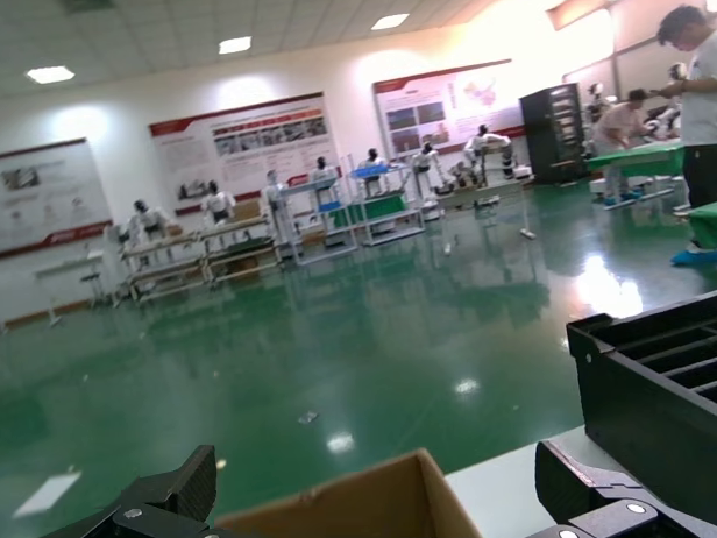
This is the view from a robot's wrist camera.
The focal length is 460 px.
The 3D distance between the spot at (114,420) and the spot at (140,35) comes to 4836 mm.
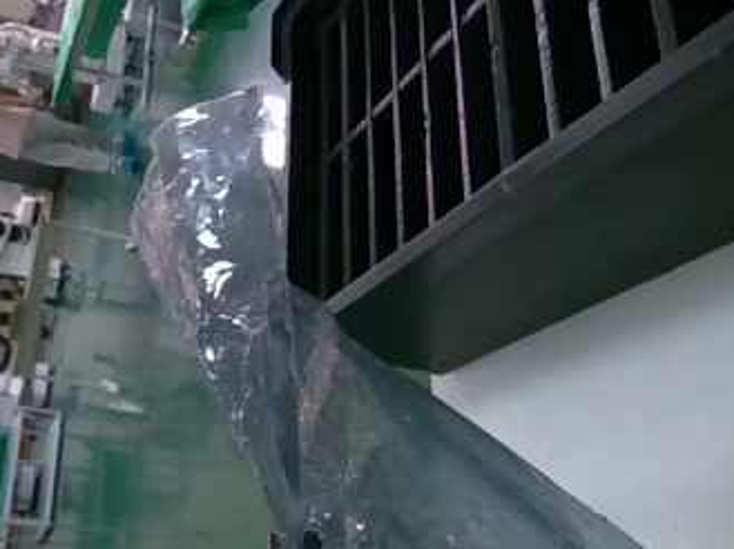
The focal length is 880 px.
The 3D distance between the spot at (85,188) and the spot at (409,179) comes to 7023 mm.
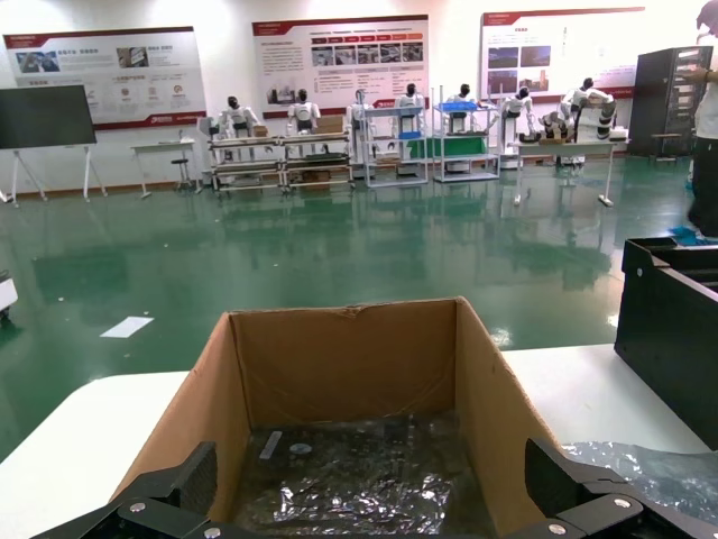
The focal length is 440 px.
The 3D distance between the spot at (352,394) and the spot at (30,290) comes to 3697 mm.
